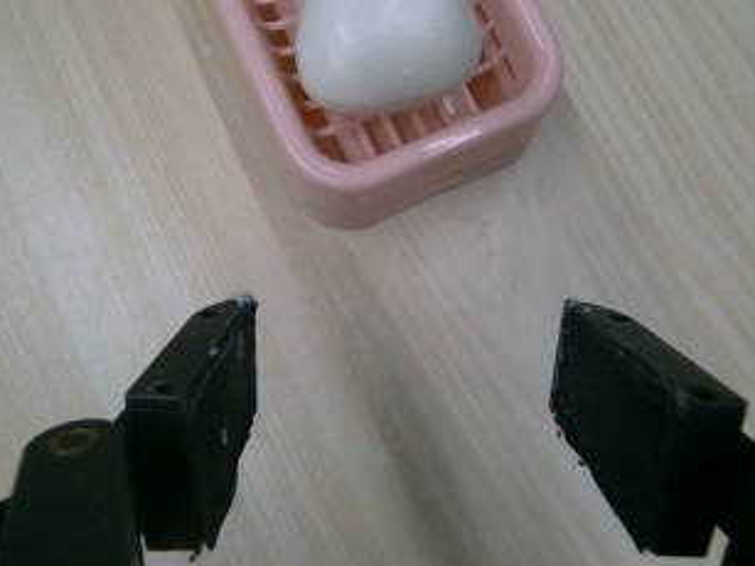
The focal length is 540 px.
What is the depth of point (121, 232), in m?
0.176
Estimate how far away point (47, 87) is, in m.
0.183
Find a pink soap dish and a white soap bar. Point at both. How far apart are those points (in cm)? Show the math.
Pink soap dish: pixel (375, 163), depth ≈ 14.3 cm
White soap bar: pixel (387, 52), depth ≈ 13.5 cm
Gap across the image ≈ 2.6 cm
Depth gap = 14.3 − 13.5 = 0.8 cm
Total distance = √(gap across the image² + depth gap²) = √(2.6² + 0.8²) = 2.7 cm
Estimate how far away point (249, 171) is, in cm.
17.9
